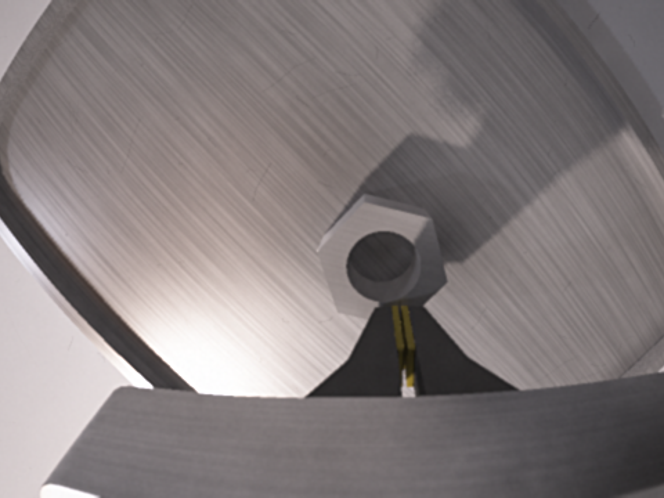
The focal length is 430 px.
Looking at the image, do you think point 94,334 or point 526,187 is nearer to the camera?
point 526,187

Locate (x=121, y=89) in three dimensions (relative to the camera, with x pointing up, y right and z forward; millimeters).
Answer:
(63, -85, 150)

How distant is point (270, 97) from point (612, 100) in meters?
0.126

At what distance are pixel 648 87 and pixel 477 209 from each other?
0.306 ft

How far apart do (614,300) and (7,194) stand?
28.1 centimetres

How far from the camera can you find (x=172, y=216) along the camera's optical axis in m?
0.162

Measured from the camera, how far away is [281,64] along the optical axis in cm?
14.4

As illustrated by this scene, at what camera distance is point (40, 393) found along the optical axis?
0.199m

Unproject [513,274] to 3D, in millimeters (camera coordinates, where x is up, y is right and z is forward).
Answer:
(-10, 71, 157)

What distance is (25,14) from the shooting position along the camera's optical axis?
14.6cm

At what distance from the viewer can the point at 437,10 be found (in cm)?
13.4

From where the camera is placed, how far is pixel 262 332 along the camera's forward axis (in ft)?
0.564

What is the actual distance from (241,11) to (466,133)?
94 millimetres

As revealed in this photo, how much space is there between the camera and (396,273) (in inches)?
6.34

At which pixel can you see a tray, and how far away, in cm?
(277, 136), 15.1 cm

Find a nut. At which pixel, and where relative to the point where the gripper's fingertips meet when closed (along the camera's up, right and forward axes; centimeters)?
[392,292], offset (1.0, -0.2, 0.6)

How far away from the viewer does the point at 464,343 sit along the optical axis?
0.547 ft
